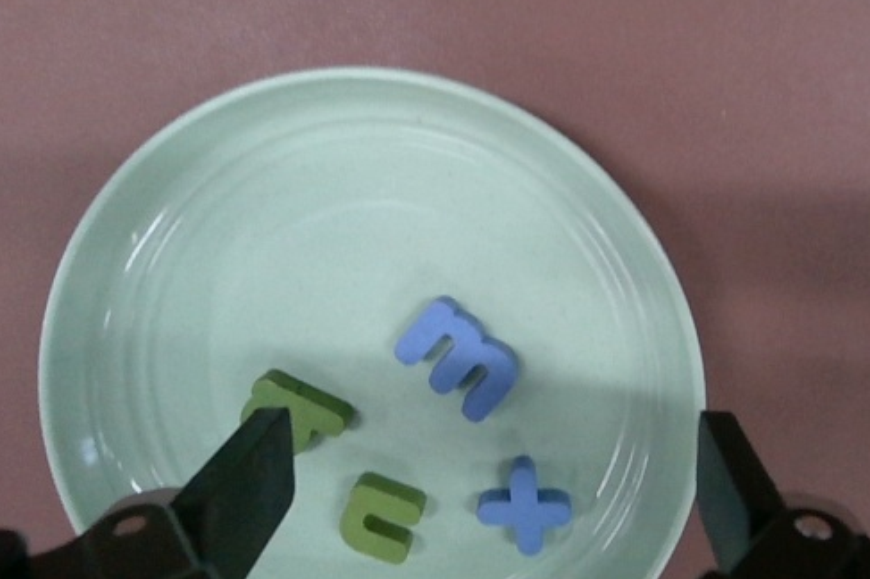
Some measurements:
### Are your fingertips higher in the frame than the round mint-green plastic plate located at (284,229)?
no

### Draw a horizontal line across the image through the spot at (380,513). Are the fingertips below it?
no

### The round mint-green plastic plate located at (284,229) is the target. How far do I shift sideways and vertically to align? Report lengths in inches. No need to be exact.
3 left, 2 up

